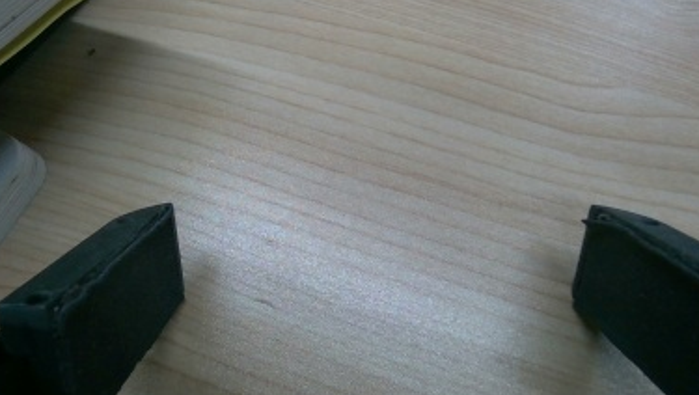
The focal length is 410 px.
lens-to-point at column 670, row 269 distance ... 6.4 cm.
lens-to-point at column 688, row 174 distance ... 11.2 cm.
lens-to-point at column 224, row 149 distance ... 11.3 cm.
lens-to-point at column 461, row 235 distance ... 10.3 cm.
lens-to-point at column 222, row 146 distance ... 11.4 cm.
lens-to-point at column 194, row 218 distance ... 10.4 cm.
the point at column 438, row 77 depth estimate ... 12.5 cm.
